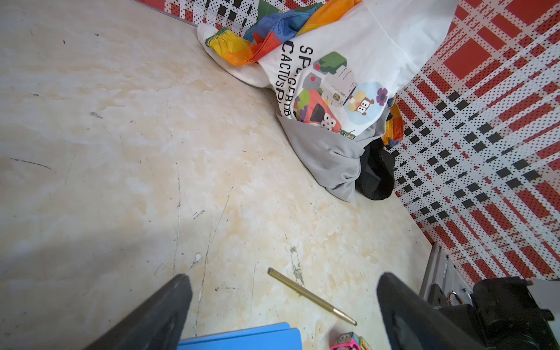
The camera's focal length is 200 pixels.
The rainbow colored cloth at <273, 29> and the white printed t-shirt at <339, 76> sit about 0.147 meters from each other.
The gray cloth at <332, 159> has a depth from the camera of 0.380 meters.
